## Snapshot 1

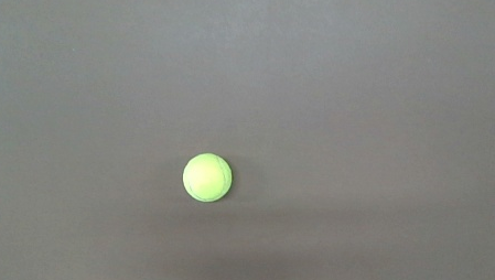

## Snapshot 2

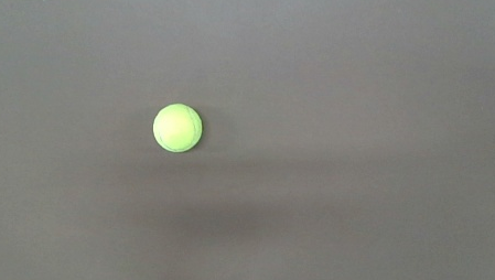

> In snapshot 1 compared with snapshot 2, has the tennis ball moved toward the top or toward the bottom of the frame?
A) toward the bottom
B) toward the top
A)
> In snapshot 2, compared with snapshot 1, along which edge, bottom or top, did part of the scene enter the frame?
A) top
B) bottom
B)
